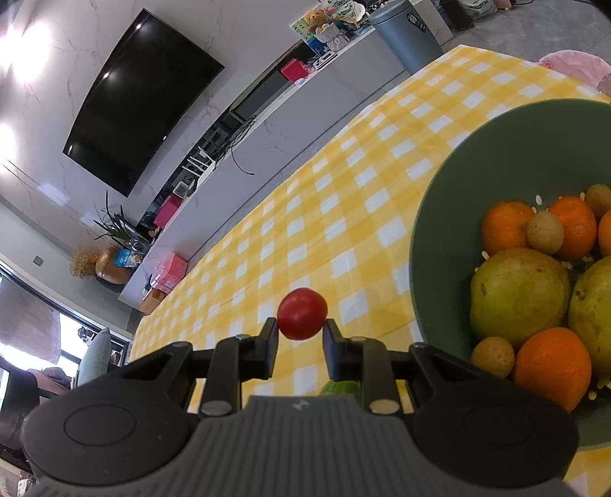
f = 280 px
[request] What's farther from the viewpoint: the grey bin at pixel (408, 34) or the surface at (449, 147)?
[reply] The more distant is the grey bin at pixel (408, 34).
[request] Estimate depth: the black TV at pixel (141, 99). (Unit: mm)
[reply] I'd estimate 1391mm.
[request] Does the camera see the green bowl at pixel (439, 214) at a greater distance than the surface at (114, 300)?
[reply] No
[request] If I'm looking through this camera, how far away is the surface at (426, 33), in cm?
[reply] Its depth is about 94.8cm.
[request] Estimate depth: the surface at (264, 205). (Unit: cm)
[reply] It's about 52.8cm away.
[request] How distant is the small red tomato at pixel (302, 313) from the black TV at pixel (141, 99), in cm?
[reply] 190.0cm or so.
